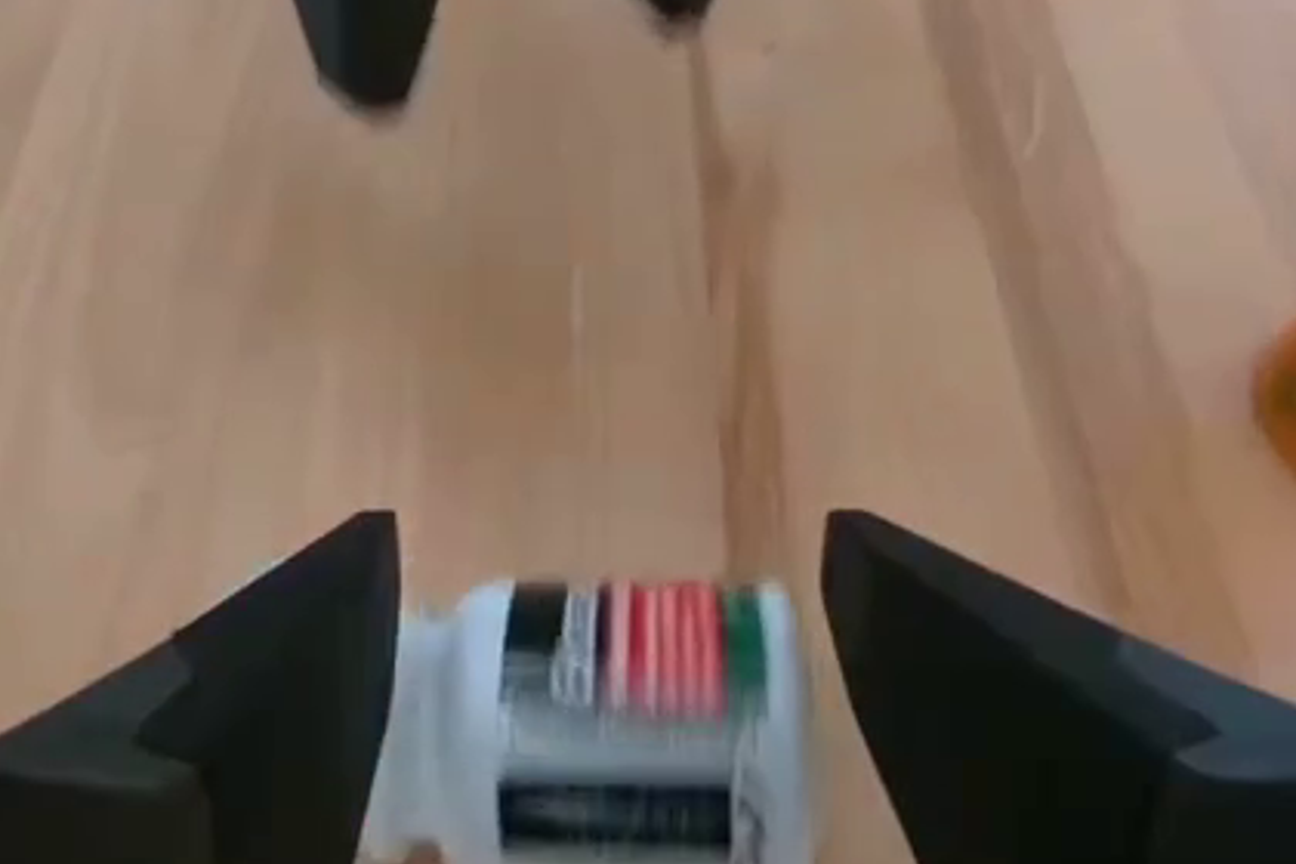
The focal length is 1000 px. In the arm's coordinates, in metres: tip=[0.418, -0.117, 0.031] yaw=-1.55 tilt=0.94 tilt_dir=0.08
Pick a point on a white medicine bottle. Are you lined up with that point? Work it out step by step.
White medicine bottle: at (618, 726)
Going straight down, the gripper lands at: (619, 584)
Gap right in the picture ≈ -0.001 m
Gap up in the picture ≈ -0.016 m
Picture right, in the arm's axes = (cos(yaw), sin(yaw)) = (cos(-1.55), sin(-1.55)) = (0.021, -1.000)
Picture up, in the arm's axes = (-sin(yaw), cos(yaw)) = (1.000, 0.021)
Move = gap right * picture right + gap up * picture up = -0.001 * (0.021, -1.000) + (-0.016) * (1.000, 0.021) = (-0.016, 0.001) m
New position = tip + move = (0.418, -0.117) + (-0.016, 0.001) = (0.402, -0.116) m
Length of the move = sqrt((-0.016)^2 + 0.001^2) = 0.016 m
Lined up (within 0.02 m)? 0.016 < 0.02, so yes
